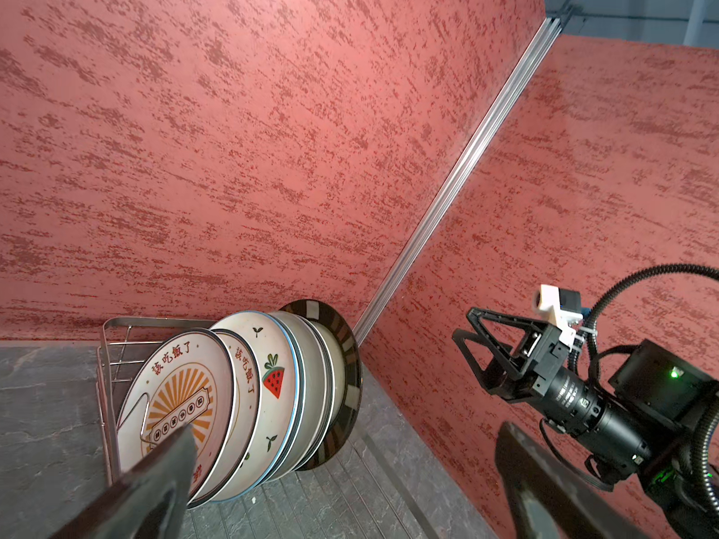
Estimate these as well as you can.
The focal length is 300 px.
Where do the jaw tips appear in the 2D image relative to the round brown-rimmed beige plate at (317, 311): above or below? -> below
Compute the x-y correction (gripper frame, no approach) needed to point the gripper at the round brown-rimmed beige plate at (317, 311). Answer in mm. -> 42 to the left, 180 down
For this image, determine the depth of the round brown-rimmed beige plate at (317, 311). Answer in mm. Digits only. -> 467
